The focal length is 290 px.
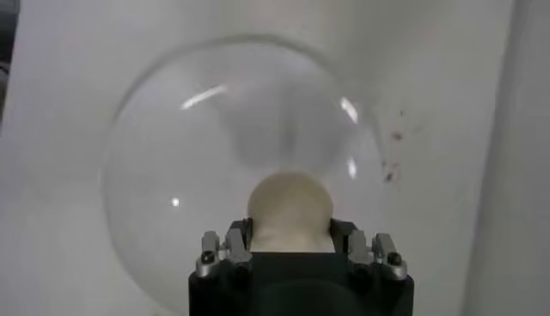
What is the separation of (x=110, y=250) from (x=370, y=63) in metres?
0.381

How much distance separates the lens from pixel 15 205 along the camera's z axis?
0.294 m

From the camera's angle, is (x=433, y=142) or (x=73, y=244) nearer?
(x=73, y=244)

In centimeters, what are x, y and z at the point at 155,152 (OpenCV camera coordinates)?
(-13.2, -1.0, 30.8)

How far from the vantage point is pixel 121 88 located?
0.310m

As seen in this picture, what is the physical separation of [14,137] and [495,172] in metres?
0.588

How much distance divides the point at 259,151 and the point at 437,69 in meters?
0.267

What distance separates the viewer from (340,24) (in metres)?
0.354

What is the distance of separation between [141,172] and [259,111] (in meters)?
0.146

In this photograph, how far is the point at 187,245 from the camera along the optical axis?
1.068 feet

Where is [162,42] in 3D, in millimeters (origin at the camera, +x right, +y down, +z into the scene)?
(-129, -133, 317)

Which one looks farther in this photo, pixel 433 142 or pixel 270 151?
pixel 433 142

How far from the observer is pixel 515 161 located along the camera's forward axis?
37.8cm

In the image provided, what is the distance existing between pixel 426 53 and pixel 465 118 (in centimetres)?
10.5

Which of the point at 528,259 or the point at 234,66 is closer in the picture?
the point at 234,66

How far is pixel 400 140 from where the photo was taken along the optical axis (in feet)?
1.233

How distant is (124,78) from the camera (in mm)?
310

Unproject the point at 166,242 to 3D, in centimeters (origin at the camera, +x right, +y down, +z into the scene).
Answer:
(-12.6, 9.2, 32.0)

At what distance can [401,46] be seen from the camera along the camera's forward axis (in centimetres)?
37.0

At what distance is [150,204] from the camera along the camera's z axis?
1.030ft

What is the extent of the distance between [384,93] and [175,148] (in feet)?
0.878
